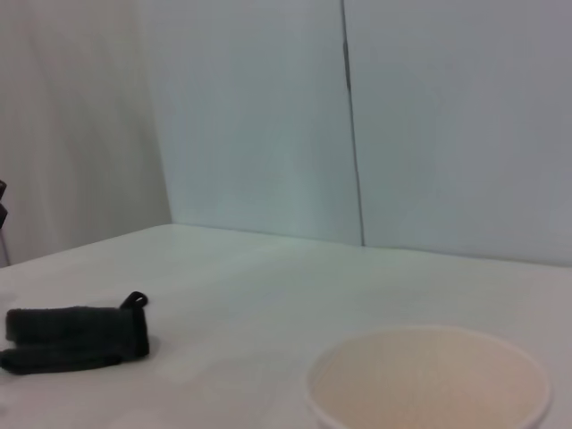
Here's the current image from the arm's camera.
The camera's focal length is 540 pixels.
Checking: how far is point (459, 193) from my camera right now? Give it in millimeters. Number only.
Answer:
528
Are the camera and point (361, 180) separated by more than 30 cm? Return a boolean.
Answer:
true
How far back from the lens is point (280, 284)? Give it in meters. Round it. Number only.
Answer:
0.53
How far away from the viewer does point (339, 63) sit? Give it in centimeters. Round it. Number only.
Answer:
59
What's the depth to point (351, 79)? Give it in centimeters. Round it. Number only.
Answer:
58
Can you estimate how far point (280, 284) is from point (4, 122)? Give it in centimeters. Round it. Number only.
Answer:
115
